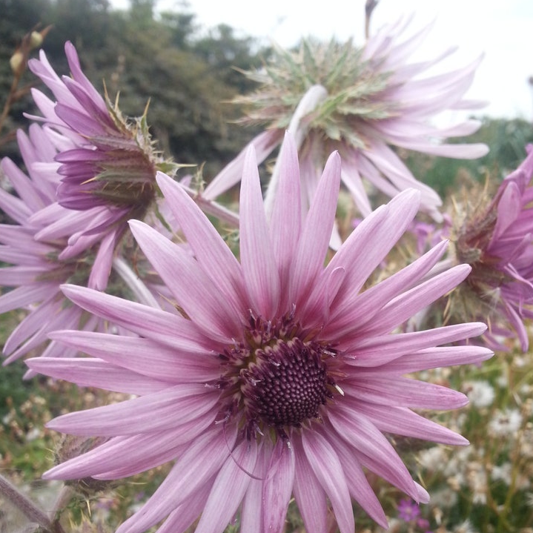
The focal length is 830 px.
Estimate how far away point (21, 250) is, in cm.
17.8
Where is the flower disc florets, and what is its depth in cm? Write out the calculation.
Pixel: (276, 378)
Edge pixels: (253, 437), (297, 323)
Apparent size = √((297 - 253)² + (437 - 323)²) = 122 px
Actual size ≈ 2.1 cm
Depth = focal length · actual size / apparent size = 830 · 2.1 / 122 = 14.3 cm
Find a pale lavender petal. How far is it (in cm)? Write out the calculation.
Pixel: (257, 244)
Edge pixels: (249, 148), (266, 314)
Apparent size = √((266 - 249)² + (314 - 148)²) = 167 px
Actual size ≈ 2.6 cm
Depth = focal length · actual size / apparent size = 830 · 2.6 / 167 = 12.9 cm
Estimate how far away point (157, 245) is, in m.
0.12
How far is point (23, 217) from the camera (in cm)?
18.1
